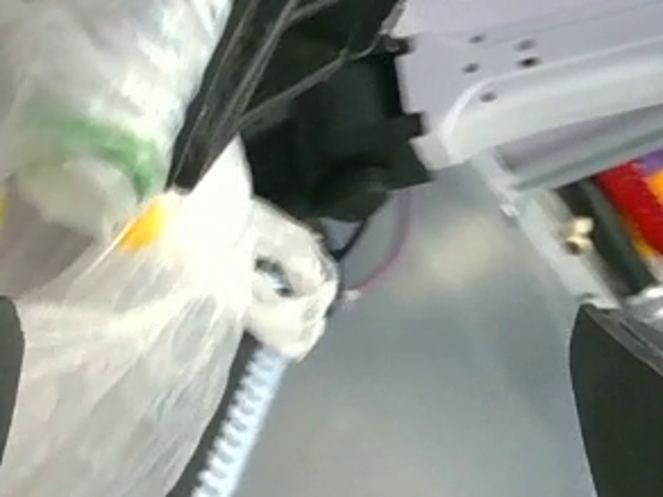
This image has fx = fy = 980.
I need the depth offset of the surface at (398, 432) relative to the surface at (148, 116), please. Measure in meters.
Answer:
0.518 meters
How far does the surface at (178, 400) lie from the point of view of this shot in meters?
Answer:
0.200 meters
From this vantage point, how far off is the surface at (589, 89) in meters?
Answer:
0.498 meters
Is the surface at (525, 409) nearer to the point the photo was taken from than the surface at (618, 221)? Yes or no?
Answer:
Yes
